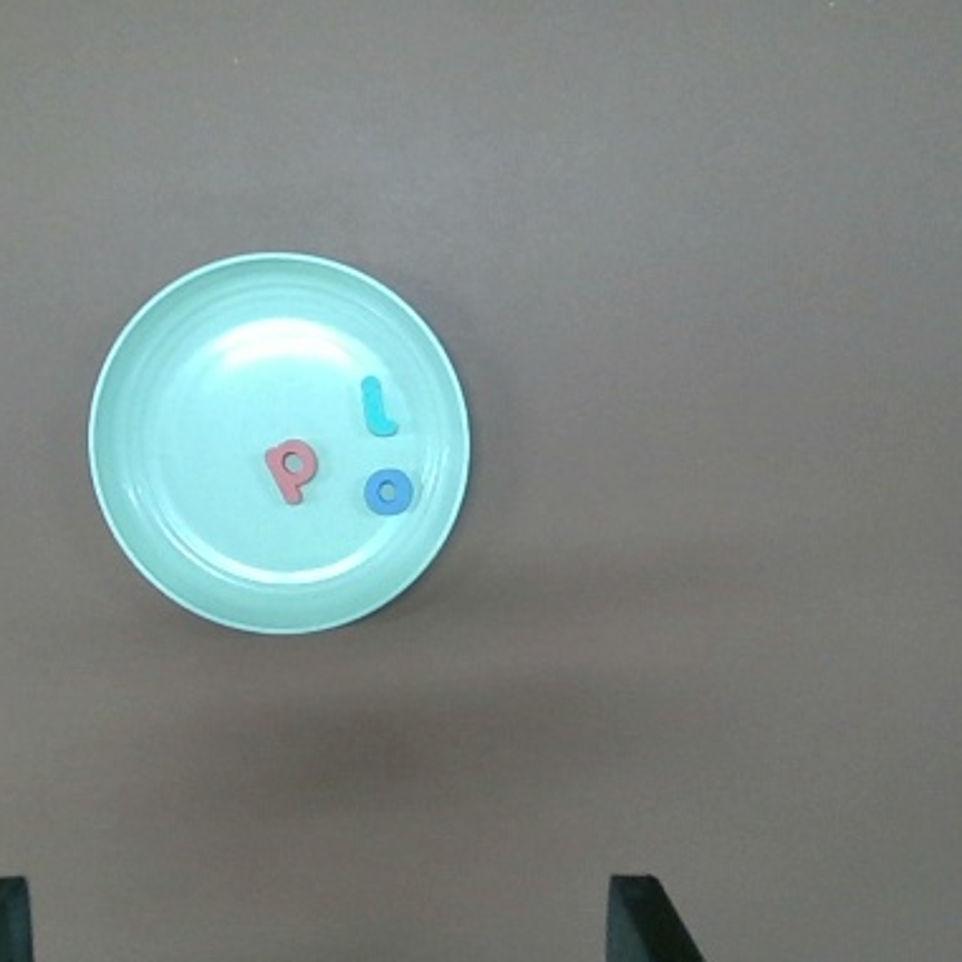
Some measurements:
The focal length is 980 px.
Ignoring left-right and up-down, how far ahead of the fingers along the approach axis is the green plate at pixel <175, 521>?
368 mm.
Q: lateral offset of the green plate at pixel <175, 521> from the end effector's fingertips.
103 mm left.
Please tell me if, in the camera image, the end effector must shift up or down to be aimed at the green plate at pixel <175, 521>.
Up.
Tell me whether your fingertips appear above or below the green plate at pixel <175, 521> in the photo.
Below.
